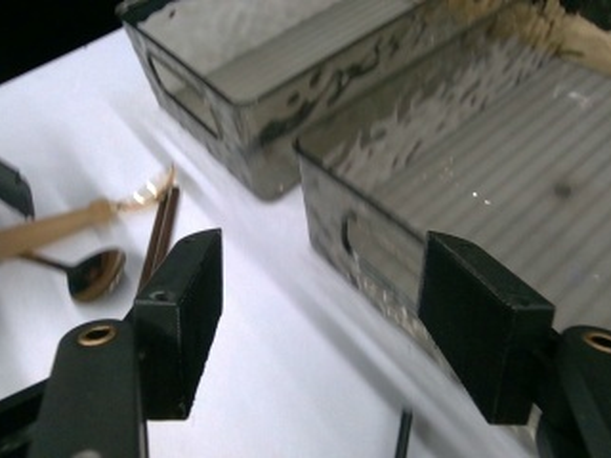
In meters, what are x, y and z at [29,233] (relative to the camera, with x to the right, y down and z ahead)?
(-0.169, 0.003, 0.243)

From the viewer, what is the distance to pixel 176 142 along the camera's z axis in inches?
11.84

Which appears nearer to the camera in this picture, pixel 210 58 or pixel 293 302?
pixel 293 302

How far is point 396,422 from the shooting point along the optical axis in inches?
7.10

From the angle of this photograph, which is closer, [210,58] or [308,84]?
[308,84]

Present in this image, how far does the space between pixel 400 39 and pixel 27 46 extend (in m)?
0.440

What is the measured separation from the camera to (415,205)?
9.72 inches

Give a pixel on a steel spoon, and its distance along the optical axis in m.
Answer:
(100,273), 0.224 m

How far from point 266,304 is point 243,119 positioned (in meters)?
0.096

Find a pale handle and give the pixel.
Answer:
(54, 229)

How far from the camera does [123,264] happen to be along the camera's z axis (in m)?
0.220

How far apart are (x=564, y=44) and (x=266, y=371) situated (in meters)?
0.309

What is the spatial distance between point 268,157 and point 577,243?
169 millimetres

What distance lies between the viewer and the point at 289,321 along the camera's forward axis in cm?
21.2

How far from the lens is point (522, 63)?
28.5 cm

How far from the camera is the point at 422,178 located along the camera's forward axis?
257mm

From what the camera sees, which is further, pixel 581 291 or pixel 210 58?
pixel 210 58

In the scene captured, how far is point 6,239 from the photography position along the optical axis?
0.783 feet

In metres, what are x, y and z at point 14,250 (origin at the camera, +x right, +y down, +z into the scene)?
(-0.180, 0.014, 0.244)
